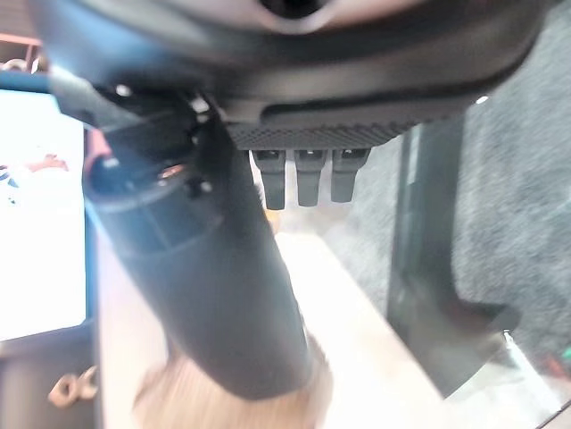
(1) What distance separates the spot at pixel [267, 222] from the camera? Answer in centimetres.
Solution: 7.0 cm
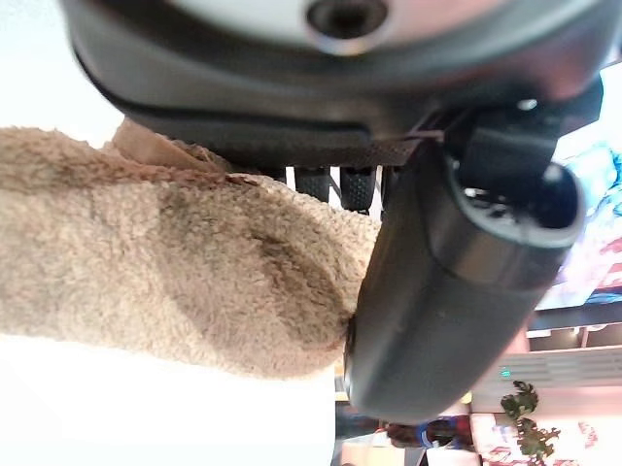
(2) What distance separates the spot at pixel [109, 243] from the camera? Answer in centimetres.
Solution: 9.2 cm
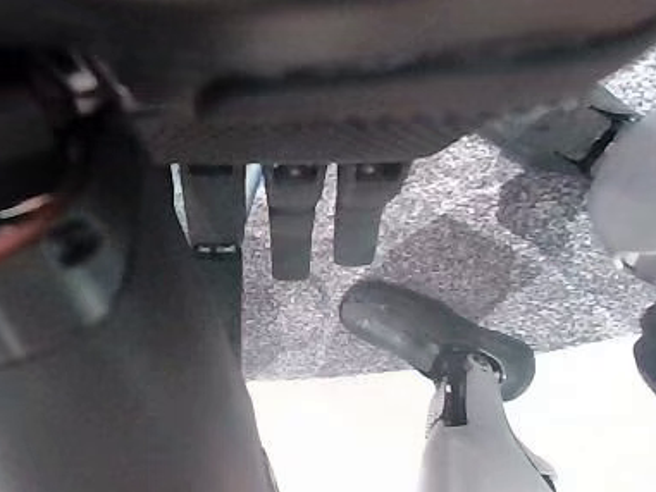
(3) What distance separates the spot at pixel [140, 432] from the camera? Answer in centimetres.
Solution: 5.7 cm
